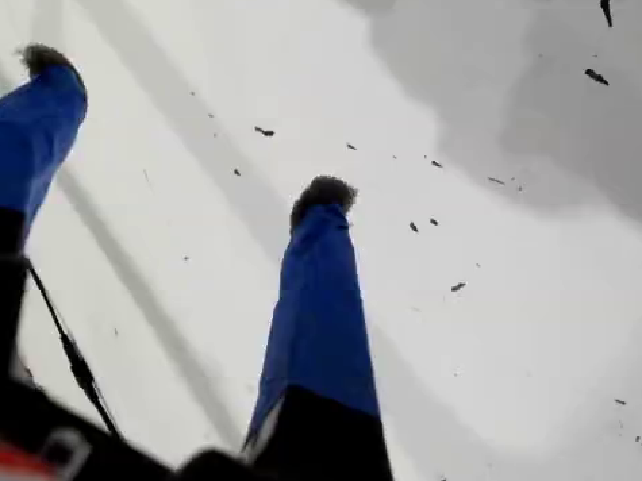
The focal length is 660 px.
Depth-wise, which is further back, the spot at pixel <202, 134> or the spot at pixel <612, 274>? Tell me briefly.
The spot at pixel <202, 134>, I'd say.

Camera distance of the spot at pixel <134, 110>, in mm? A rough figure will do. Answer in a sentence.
Its depth is about 310 mm.

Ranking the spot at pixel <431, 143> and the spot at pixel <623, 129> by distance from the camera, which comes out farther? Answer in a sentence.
The spot at pixel <431, 143> is deeper.

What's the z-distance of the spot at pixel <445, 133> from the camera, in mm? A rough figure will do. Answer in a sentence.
The depth is 201 mm.

